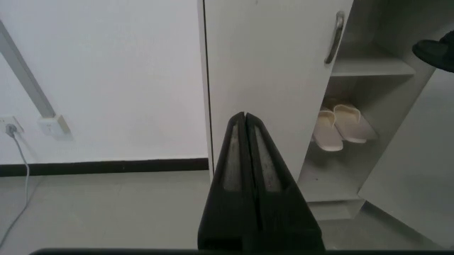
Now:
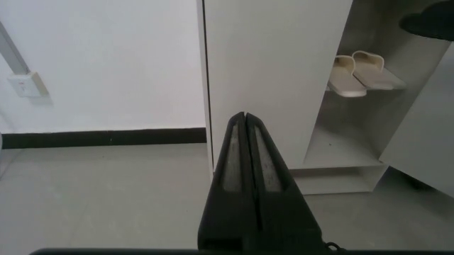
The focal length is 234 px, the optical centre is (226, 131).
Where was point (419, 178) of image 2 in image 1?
[389, 212]
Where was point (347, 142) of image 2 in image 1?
[331, 176]
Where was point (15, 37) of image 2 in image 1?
[45, 89]
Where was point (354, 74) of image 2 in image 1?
[335, 124]
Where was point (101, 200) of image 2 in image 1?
[117, 225]
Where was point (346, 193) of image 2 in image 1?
[330, 219]
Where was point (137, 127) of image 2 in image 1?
[147, 158]
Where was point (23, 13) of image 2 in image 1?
[54, 71]
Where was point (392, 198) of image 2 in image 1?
[370, 224]
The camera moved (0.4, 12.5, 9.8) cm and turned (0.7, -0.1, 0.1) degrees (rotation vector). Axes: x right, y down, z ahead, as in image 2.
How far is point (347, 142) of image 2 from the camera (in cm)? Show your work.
In image 1: (331, 176)
Lens distortion: small
Corrected for the turn = (331, 176) rotated by (-0.7, 0.1, -0.1) degrees = (332, 179)
Parallax in y = 179 - 142 = 37 px
Pixels from centre = 179 - 131 = 48 px
Depth = (focal length * move down - pixels from centre * move ahead) / parallax = (234 * 12.5 - 48 * 9.8) / 37 = (2925 - 470.4) / 37 = 2454.6 / 37 = 66.3 cm
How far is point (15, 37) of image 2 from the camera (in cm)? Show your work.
In image 1: (45, 89)
Lens distortion: small
Corrected for the turn = (45, 89) rotated by (-0.7, 0.1, -0.1) degrees = (46, 92)
Parallax in y = 92 - 37 = 55 px
Pixels from centre = 92 - 131 = -39 px
Depth = (focal length * move down - pixels from centre * move ahead) / parallax = (234 * 12.5 - (-39) * 9.8) / 55 = (2925 - (-382.2)) / 55 = 3307.2 / 55 = 60.1 cm
